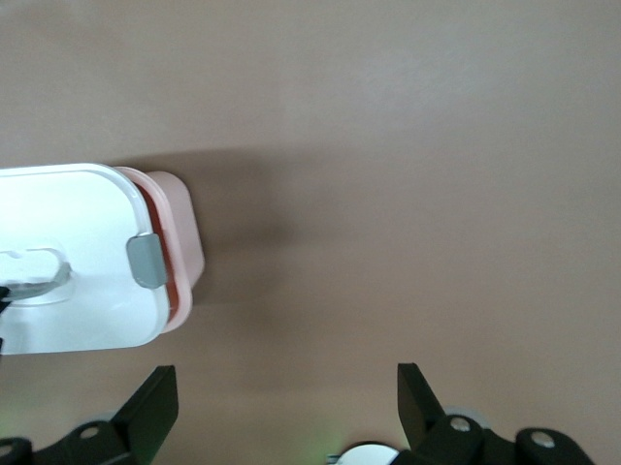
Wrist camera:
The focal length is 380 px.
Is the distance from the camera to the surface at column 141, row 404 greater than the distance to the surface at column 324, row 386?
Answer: no
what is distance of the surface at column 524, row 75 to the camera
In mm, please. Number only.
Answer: 518
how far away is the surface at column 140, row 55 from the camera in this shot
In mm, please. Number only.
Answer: 550
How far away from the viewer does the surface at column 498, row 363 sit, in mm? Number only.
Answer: 652
